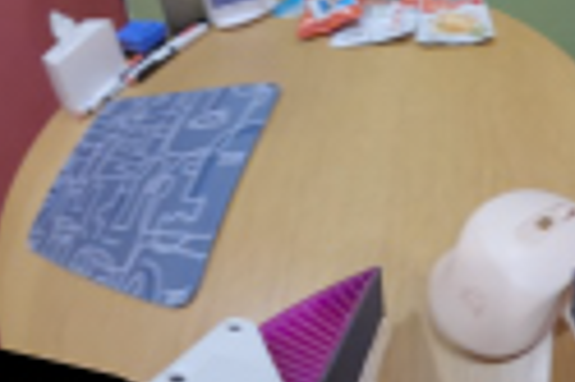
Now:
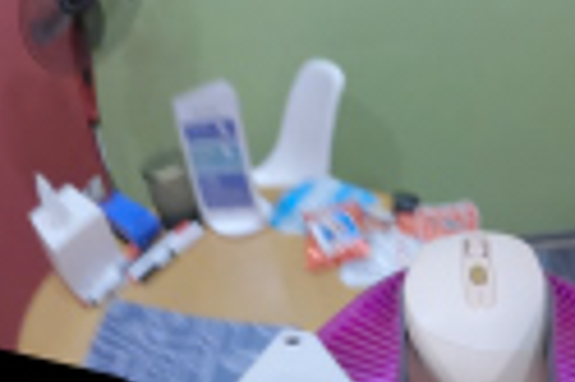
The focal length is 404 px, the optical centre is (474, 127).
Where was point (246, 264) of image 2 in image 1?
[240, 45]
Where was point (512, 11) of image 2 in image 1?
out of view
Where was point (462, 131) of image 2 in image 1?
out of view
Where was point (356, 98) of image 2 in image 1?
out of view
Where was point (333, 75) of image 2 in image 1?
out of view
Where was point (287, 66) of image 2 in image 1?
out of view
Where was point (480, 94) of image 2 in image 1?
out of view
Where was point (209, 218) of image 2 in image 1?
[214, 17]
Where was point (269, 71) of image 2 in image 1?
out of view
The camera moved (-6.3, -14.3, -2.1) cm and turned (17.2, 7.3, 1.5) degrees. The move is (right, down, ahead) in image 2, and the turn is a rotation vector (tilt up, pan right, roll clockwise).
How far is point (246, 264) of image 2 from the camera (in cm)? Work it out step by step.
Same point in image 1: (240, 45)
Lens distortion: too large to triangulate
Depth by eye ≈ 44.1 cm
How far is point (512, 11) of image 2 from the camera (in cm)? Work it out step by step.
Same point in image 1: out of view, so can't triangulate
Depth by eye ≈ 124.8 cm
